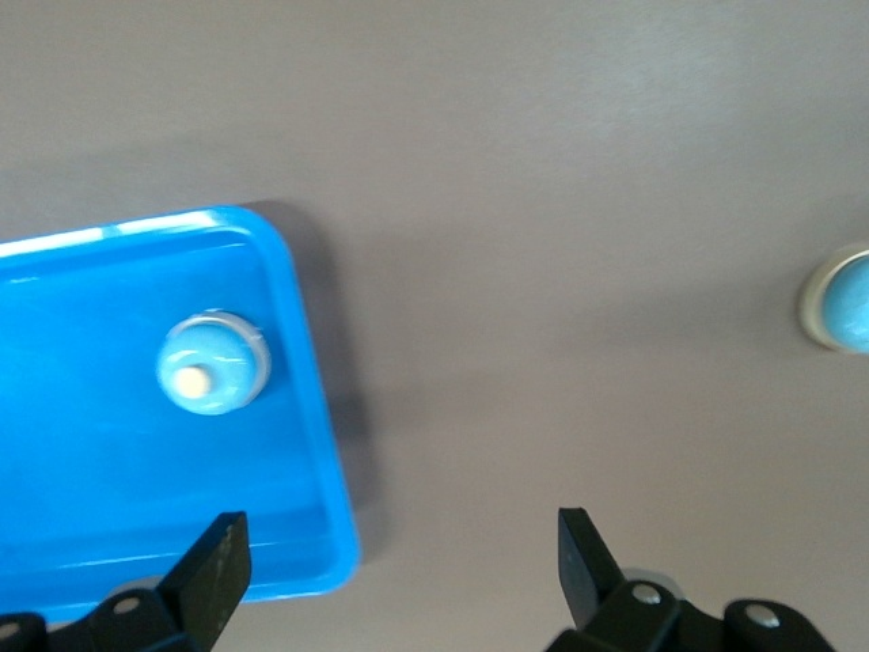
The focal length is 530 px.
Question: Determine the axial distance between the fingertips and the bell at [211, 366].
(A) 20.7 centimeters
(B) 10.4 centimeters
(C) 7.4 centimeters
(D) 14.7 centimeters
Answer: (D)

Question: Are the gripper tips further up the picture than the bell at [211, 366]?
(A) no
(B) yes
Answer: (A)

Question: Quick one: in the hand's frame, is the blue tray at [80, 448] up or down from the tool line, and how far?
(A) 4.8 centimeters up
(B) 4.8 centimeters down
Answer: (B)

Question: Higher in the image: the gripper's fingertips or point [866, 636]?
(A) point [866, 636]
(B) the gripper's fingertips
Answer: (B)

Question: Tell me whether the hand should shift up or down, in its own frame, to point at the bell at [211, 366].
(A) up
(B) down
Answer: (A)

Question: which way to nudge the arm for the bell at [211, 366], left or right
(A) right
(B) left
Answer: (B)

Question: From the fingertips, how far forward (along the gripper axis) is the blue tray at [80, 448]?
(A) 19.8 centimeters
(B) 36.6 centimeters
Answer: (A)

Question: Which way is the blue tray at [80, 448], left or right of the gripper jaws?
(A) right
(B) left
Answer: (B)

